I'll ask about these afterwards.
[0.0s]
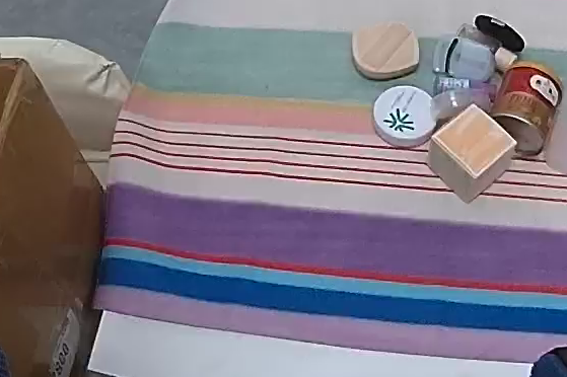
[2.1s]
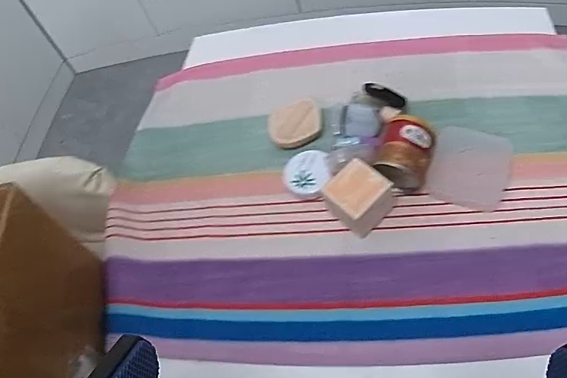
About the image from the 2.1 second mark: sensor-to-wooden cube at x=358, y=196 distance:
454 millimeters
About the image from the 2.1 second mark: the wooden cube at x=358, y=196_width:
63 millimeters
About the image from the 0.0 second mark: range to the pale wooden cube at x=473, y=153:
472 millimeters
